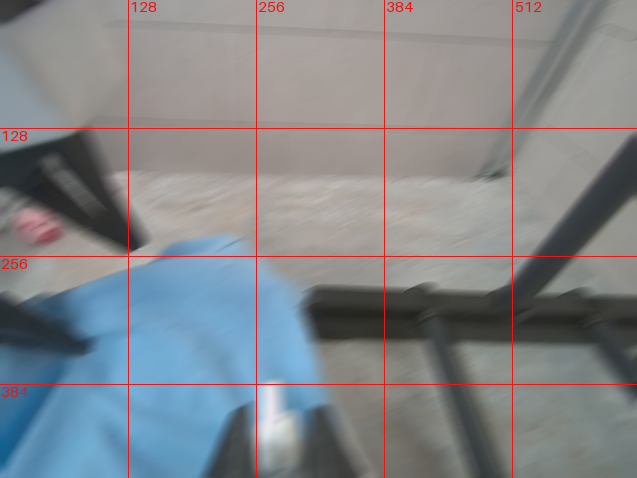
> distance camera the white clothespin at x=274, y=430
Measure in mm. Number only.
78
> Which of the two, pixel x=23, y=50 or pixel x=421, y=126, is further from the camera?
pixel x=421, y=126
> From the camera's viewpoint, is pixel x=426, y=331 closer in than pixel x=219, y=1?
yes
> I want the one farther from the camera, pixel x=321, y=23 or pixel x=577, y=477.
pixel x=321, y=23
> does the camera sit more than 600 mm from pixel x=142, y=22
no
